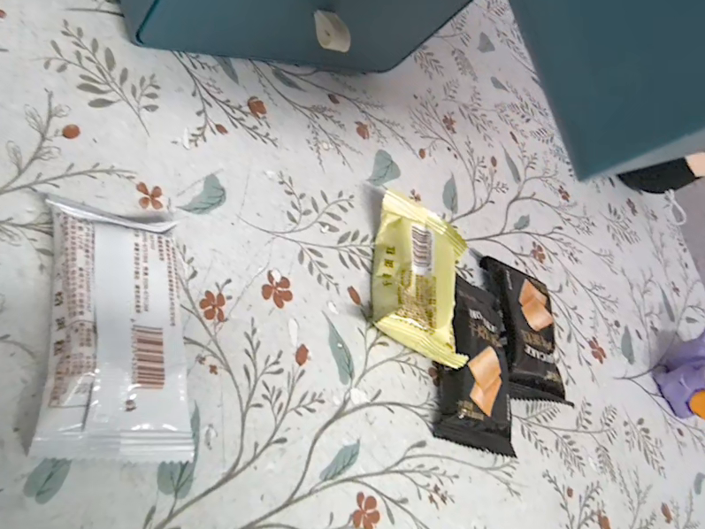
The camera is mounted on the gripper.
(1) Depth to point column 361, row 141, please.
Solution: 34.9 centimeters
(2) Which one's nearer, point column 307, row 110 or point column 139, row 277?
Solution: point column 139, row 277
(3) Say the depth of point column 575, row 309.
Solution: 45.1 centimeters
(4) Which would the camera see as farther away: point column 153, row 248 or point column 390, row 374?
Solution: point column 390, row 374
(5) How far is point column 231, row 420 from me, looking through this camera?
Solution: 22.0 centimeters
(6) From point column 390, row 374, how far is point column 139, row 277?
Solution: 13.8 centimeters
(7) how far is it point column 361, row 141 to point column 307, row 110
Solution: 4.0 centimeters
